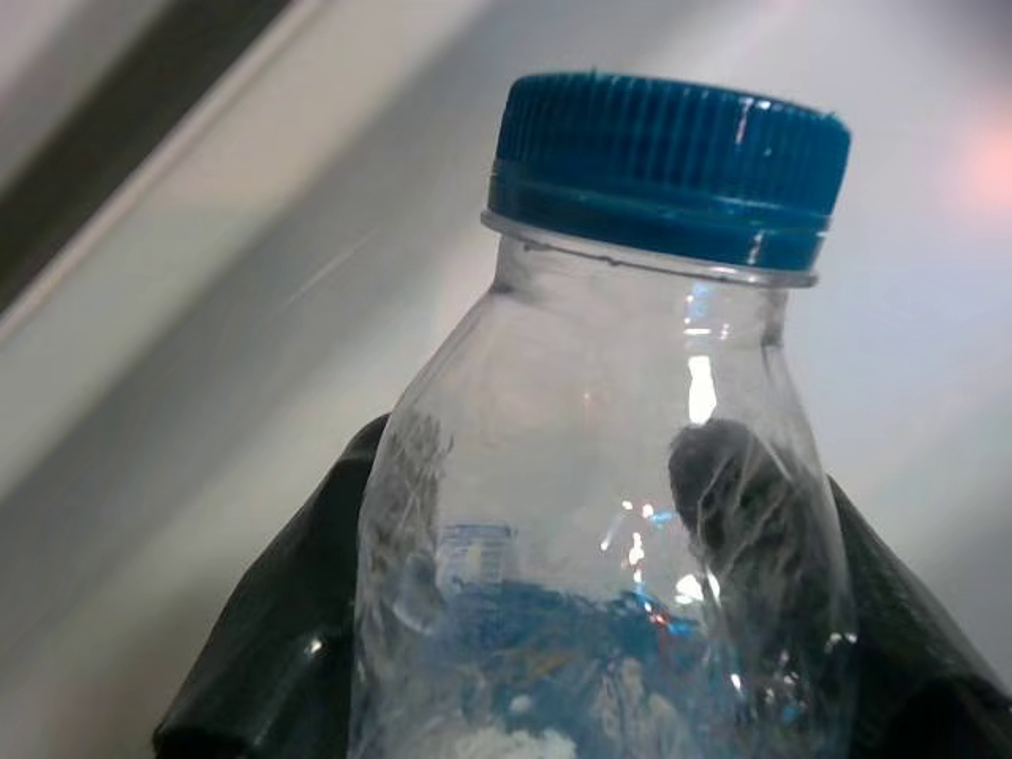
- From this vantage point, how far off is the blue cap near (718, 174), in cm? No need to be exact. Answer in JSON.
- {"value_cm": 6}
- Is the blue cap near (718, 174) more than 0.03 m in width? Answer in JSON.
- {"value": false}
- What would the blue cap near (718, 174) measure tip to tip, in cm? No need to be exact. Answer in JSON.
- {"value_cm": 3}
